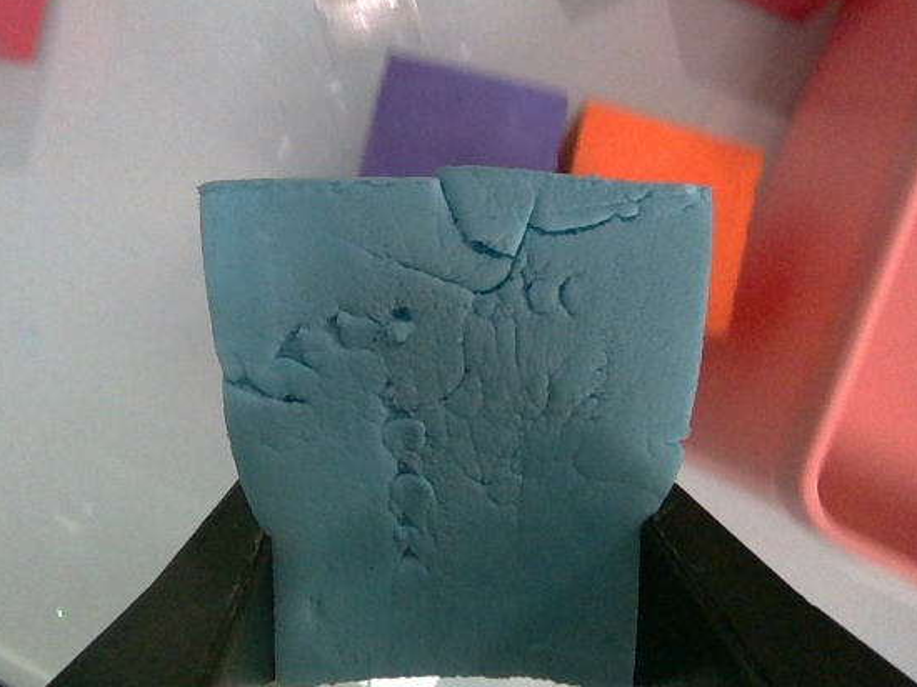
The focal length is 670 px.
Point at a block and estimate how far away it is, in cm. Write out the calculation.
Location: (461, 349)
Edges: (227, 426), (686, 426)
Size in pixels = 686 - 227 = 459 px
True size ≈ 5.3 cm
Distance = focal length × true size / size in pixels = 670 × 5.3 / 459 = 7.7 cm
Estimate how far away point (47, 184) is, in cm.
25.5
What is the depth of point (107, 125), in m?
0.256
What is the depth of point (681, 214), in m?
0.074
